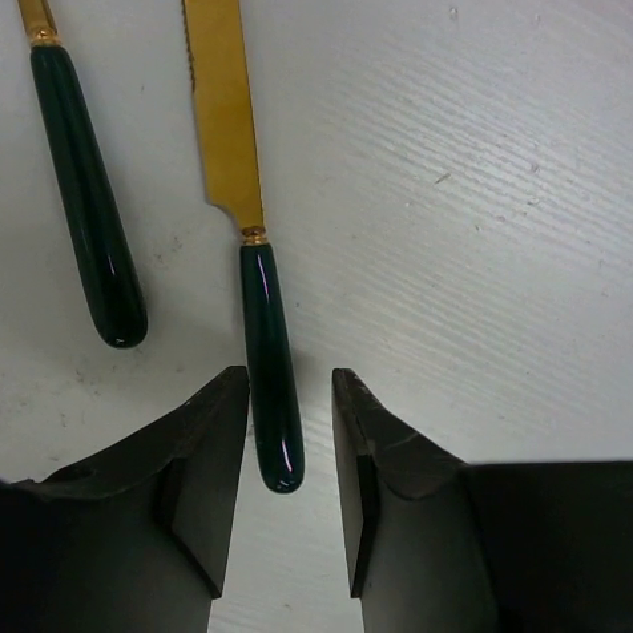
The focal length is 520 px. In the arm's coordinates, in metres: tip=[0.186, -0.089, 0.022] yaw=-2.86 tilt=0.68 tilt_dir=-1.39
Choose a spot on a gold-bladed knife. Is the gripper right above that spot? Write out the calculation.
Gold-bladed knife: at (236, 194)
Going straight down, the gripper lands at: (295, 365)
Gap right in the image ≈ -0.016 m
Gap up in the image ≈ 0.052 m
Image right, in the arm's axes = (cos(yaw), sin(yaw)) = (cos(-2.86), sin(-2.86)) = (-0.961, -0.278)
Image up, in the arm's axes = (-sin(yaw), cos(yaw)) = (0.278, -0.961)
Move = gap right × image right + gap up × image up = -0.016 × (-0.961, -0.278) + 0.052 × (0.278, -0.961) = (0.030, -0.046) m
Goal = tip + move = (0.186, -0.089) + (0.030, -0.046) = (0.216, -0.135) m
Distance to move = √(0.030² + (-0.046)²) = 0.055 m
Lined up (within 0.02 m)? 0.055 ≥ 0.02, so no
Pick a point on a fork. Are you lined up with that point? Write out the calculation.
Fork: at (89, 208)
Going straight down, the gripper lands at: (295, 365)
Gap right in the image ≈ -0.056 m
Gap up in the image ≈ 0.048 m
Image right, in the arm's axes = (cos(yaw), sin(yaw)) = (cos(-2.86), sin(-2.86)) = (-0.961, -0.278)
Image up, in the arm's axes = (-sin(yaw), cos(yaw)) = (0.278, -0.961)
Move = gap right × image right + gap up × image up = -0.056 × (-0.961, -0.278) + 0.048 × (0.278, -0.961) = (0.067, -0.031) m
Goal = tip + move = (0.186, -0.089) + (0.067, -0.031) = (0.253, -0.120) m
Distance to move = √(0.067² + (-0.031)²) = 0.074 m
Lined up (within 0.02 m)? 0.074 ≥ 0.02, so no
